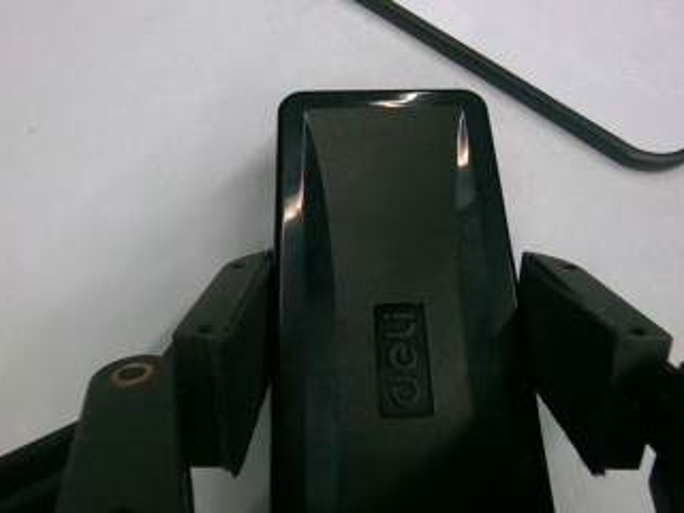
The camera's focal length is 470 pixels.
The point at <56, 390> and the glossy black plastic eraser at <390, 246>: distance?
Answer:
9.2 centimeters
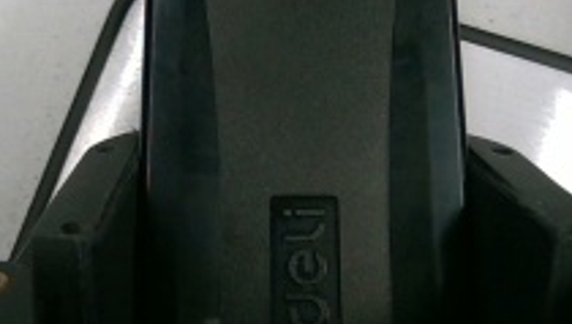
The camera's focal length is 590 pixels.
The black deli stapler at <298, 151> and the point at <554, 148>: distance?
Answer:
6.6 centimeters
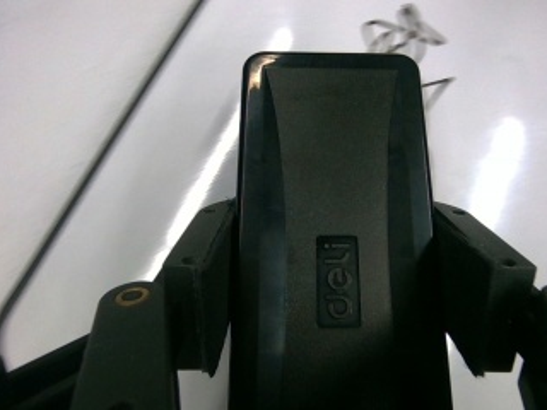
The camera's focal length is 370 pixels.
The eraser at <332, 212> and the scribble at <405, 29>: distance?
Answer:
9.6 centimeters
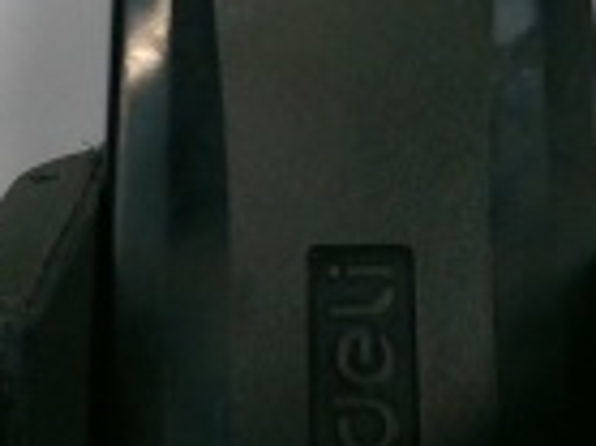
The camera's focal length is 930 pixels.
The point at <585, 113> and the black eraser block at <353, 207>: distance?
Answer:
2.2 centimeters
